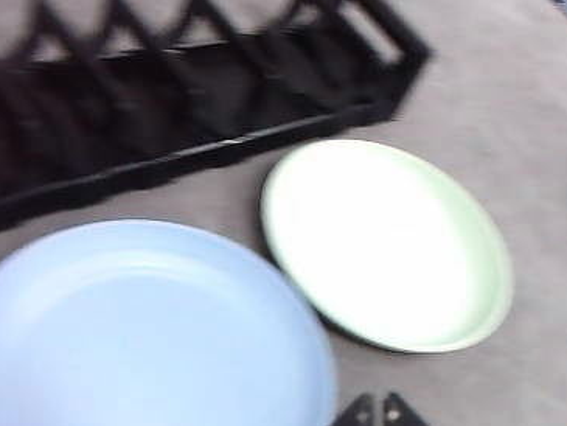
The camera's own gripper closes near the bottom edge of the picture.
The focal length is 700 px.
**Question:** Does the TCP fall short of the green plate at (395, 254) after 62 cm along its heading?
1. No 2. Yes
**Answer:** 1. No

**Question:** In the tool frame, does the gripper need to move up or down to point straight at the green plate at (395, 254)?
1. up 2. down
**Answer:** 2. down

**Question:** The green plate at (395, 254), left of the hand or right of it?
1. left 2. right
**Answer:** 2. right

